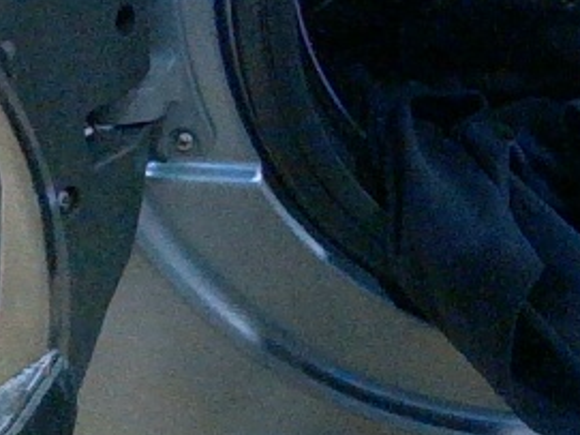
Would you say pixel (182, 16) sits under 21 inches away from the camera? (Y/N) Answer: Y.
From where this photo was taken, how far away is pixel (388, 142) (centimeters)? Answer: Depth: 43.8 centimeters.
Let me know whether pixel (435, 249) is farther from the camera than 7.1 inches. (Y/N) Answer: Y.
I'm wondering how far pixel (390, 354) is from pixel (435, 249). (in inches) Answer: Roughly 3.7 inches in a straight line.
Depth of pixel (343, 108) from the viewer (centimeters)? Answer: 46.4 centimeters or so.
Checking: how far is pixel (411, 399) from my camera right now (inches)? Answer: 19.2 inches from the camera.
